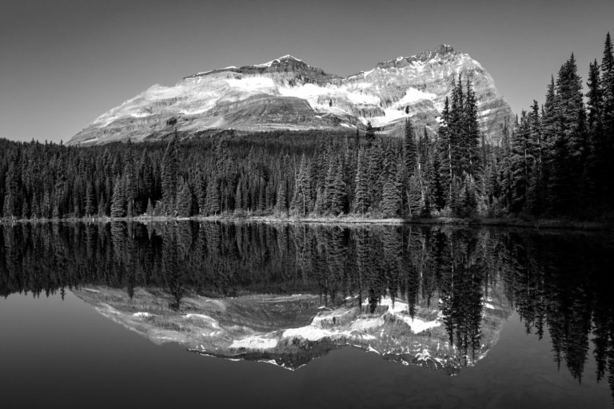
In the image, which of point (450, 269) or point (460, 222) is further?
point (460, 222)

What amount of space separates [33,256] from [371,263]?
114 ft

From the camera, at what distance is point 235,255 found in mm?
47406

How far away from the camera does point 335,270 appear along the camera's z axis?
34.2 meters

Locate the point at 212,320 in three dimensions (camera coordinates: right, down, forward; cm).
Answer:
(-432, 531, 2119)

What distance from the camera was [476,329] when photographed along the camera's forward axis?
17.3 metres

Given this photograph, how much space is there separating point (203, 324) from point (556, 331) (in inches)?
551

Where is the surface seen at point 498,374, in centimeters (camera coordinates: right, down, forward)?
(546, 484, 1324)

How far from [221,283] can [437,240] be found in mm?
28513

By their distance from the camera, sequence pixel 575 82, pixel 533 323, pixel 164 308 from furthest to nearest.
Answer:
1. pixel 575 82
2. pixel 164 308
3. pixel 533 323

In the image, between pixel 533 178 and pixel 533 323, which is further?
pixel 533 178

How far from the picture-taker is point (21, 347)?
17.3m

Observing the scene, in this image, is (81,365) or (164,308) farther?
(164,308)

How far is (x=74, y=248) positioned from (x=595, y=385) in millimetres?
54566

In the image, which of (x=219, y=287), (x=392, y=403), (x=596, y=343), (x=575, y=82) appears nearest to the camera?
(x=392, y=403)

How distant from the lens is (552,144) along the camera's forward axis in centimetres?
6838

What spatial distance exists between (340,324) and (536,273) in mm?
15117

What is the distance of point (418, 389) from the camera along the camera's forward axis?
40.3 feet

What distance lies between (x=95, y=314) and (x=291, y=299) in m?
10.1

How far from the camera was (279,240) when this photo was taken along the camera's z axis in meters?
62.5

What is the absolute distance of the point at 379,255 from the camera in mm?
40562

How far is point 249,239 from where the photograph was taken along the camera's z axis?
220 feet

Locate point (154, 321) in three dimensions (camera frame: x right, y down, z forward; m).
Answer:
(-6.94, 5.34, 21.17)
